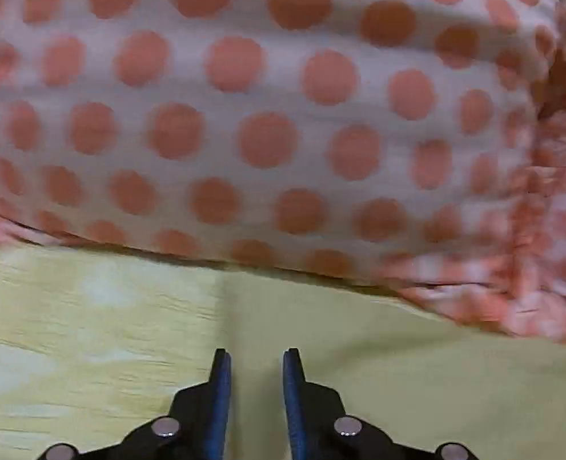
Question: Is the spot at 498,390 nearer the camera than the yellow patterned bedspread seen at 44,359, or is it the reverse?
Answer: That would be the yellow patterned bedspread seen at 44,359.

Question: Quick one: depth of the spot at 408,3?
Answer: The camera is 147 millimeters from the spot at 408,3.

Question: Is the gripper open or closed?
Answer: It is open.

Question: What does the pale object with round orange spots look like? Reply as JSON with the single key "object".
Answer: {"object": "pillow"}

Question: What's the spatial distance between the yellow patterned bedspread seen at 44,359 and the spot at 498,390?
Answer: The distance is about 270 millimeters.

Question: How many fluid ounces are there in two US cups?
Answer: There are 16 US fluid ounces in two US cups.

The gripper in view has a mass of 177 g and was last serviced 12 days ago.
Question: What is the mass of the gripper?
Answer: The gripper has a mass of 177 g.

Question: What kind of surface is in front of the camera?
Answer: It is a soft surface covered in pale yellow-green fabric, which looks like a bed.

